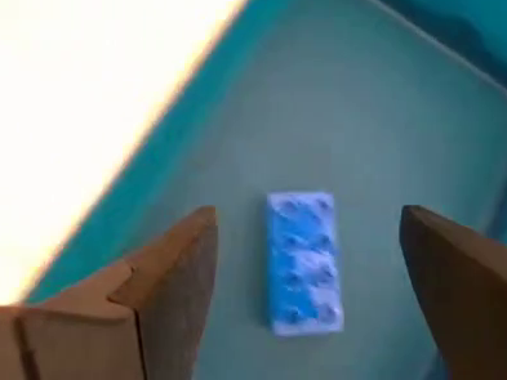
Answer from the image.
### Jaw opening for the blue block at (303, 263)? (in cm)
3.1 cm

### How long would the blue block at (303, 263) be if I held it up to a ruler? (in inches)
2.5 in

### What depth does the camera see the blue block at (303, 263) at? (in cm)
18.6 cm

